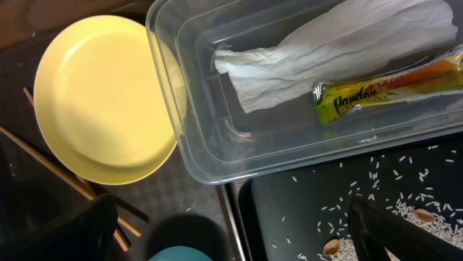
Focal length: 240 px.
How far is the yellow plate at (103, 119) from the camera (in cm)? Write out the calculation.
Physical size ≈ 18.4 cm
Edge pixels: (76, 22), (121, 183)
Size in the image = √((121 - 76)² + (183 - 22)²) = 167 px
Depth = focal length · physical size / size in the image = 240 · 18.4 / 167 = 26.4 cm
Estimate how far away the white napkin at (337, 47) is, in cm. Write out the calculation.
Physical size ≈ 6.4 cm
Edge pixels: (324, 14), (349, 79)
Size in the image = √((349 - 324)² + (79 - 14)²) = 70 px
Depth = focal length · physical size / size in the image = 240 · 6.4 / 70 = 21.9 cm
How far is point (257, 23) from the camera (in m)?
0.242
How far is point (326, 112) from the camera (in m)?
0.223
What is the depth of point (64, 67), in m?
0.274
